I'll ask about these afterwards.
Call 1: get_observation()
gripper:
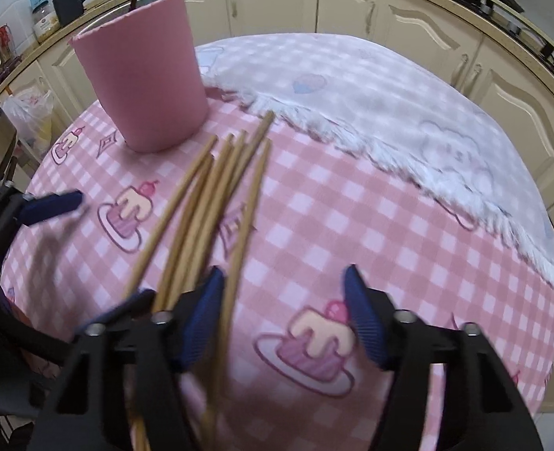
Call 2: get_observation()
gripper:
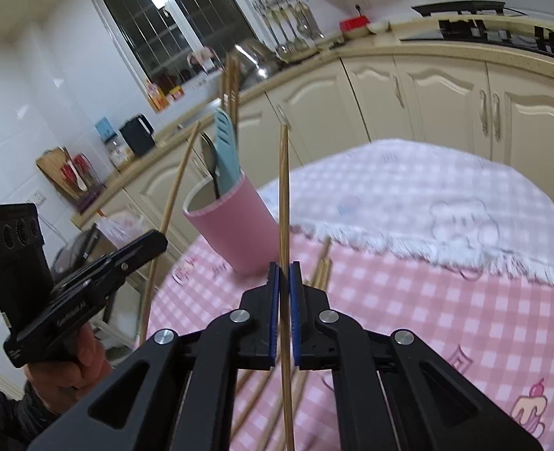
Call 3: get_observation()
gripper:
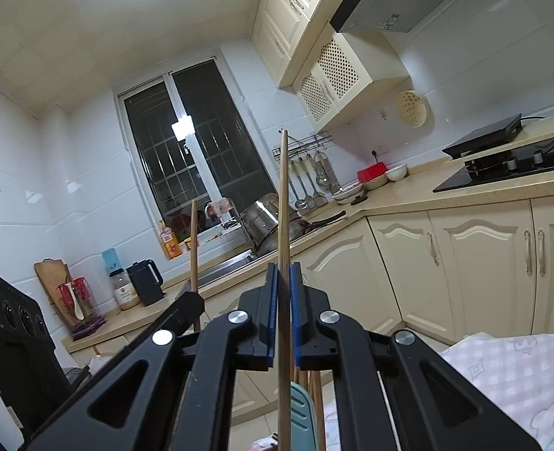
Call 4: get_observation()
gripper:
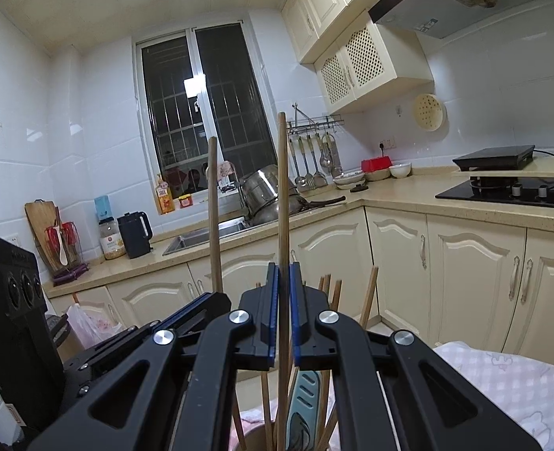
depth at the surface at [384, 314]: 121.2 cm
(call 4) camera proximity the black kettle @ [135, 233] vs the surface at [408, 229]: the surface at [408, 229]
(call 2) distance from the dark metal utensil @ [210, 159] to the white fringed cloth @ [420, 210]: 23.2 cm
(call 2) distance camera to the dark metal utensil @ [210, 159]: 24.1 cm
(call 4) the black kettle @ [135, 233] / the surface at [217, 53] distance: 136.9 cm
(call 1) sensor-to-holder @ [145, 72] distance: 10.6 cm
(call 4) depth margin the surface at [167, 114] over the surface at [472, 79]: 70.7 cm
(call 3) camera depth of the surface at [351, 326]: 7.3 cm
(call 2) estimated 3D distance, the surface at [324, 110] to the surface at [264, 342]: 122.4 cm
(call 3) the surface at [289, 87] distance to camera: 162.3 cm
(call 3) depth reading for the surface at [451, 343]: 81.9 cm
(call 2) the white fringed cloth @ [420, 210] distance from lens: 23.1 cm
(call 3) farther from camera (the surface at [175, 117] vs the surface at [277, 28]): the surface at [175, 117]
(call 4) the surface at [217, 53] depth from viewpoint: 141.6 cm
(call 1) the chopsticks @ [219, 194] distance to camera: 14.1 cm
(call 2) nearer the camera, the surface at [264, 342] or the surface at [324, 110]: the surface at [264, 342]
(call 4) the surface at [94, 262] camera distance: 114.8 cm
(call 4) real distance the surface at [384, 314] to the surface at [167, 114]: 185.5 cm
